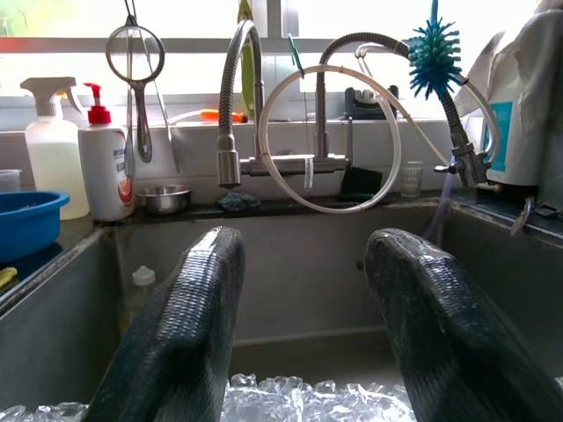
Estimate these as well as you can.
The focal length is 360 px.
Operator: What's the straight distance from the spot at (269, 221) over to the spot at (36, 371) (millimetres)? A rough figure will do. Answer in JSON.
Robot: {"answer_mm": 340}
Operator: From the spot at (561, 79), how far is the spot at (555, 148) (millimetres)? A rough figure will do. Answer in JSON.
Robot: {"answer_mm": 91}
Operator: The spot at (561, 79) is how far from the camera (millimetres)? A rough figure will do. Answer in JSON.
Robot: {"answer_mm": 464}
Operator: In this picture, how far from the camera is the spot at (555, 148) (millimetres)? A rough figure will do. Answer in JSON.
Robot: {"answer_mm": 469}
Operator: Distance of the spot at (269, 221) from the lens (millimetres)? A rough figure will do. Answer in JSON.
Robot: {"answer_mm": 557}
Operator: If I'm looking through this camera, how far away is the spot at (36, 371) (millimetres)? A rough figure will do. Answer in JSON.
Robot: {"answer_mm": 312}
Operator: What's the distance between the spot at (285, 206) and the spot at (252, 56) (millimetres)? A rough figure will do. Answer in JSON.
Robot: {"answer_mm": 233}
